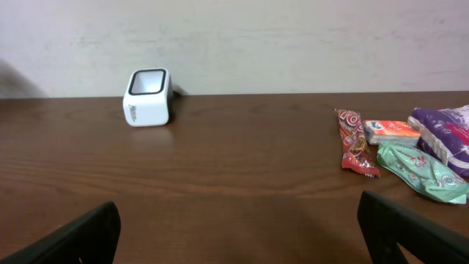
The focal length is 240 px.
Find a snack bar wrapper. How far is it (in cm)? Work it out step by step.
Pixel: (430, 178)
Edge pixels: (413, 188), (433, 157)
Size in pixels = √((433 - 413)² + (188 - 157)²) = 37 px
Real size ≈ 4.8 cm
Depth = focal length · real size / size in pixels = 240 · 4.8 / 37 = 31.1 cm
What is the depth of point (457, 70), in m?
0.55
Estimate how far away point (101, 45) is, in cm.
57.6
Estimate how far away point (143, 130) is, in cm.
48.2
